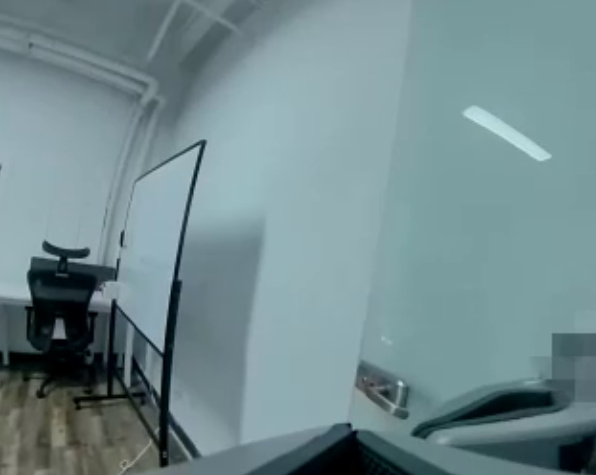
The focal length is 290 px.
estimated depth of point (x=443, y=339) - 0.78 meters
the rolling stand at (x=165, y=271) depth estimate - 1.39 meters
point (x=135, y=347) depth from viewpoint - 2.62 meters
point (x=309, y=269) distance to camera - 1.25 meters
depth to point (x=242, y=330) - 1.48 meters
farther object (point (x=315, y=267) | point (x=246, y=182)) - point (x=246, y=182)
